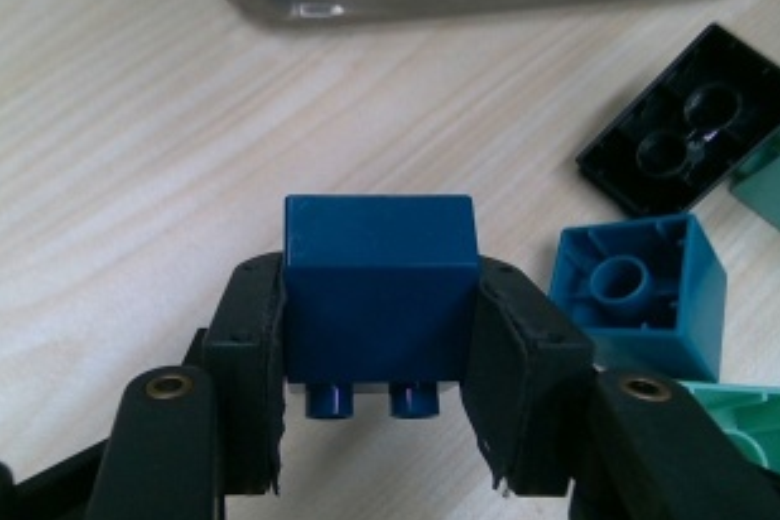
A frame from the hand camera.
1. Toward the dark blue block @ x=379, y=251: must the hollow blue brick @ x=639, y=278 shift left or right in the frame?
left
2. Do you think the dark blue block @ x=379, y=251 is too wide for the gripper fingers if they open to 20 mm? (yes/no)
yes
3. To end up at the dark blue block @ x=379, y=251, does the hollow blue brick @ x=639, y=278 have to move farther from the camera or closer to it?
closer
